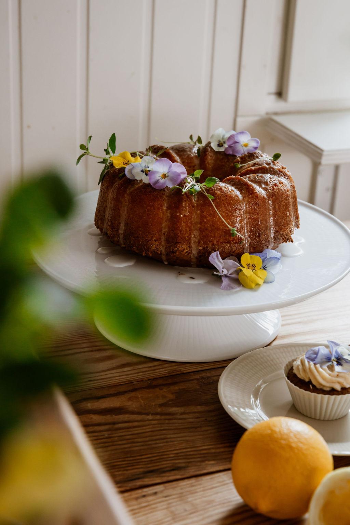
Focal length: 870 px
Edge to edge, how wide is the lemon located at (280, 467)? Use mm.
The real width of the lemon located at (280, 467) is roughly 80 millimeters.
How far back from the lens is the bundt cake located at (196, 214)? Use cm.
The z-distance from the camera to the bundt cake located at (196, 214) is 89.3 centimeters.
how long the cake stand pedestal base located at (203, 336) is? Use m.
At its longest, the cake stand pedestal base located at (203, 336) measures roughly 0.185 meters.
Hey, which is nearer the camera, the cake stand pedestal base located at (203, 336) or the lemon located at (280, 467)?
Of the cake stand pedestal base located at (203, 336) and the lemon located at (280, 467), the camera is closer to the lemon.
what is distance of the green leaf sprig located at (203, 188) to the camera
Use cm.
Relative to the camera, the green leaf sprig located at (203, 188) sits at a depth of 89.0 centimeters.
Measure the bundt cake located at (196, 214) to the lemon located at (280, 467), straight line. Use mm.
The distance of the bundt cake located at (196, 214) from the lemon located at (280, 467) is about 306 millimeters.
